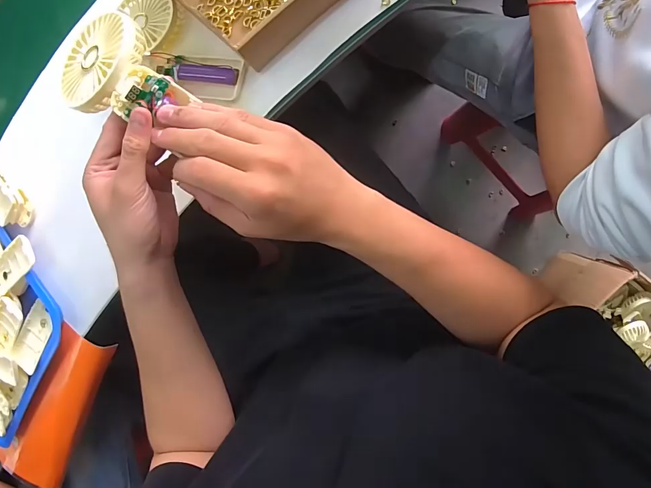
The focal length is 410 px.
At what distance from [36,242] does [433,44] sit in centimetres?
65.8

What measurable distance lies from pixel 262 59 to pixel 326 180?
172 mm

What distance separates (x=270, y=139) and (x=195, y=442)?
308 millimetres

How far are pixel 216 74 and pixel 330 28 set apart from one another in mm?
125

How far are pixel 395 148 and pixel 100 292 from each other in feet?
2.896

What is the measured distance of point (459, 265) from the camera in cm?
33.5

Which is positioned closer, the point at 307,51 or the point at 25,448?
the point at 307,51

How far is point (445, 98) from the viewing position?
104.1 cm

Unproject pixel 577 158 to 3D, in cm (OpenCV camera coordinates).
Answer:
(21.1, -7.5, 29.3)

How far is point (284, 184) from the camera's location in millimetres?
267

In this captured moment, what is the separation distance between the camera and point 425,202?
3.639 ft

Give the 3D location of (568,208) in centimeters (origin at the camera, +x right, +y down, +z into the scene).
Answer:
(21.6, -3.4, 31.9)

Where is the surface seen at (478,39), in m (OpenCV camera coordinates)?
(0.225, -0.314, 0.532)

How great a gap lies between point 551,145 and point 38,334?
0.633 m

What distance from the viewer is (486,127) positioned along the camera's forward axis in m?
1.000

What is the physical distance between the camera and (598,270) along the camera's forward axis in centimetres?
76.6

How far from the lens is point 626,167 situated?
236 mm

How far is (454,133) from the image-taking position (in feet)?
3.411

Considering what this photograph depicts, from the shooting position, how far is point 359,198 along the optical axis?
1.048ft
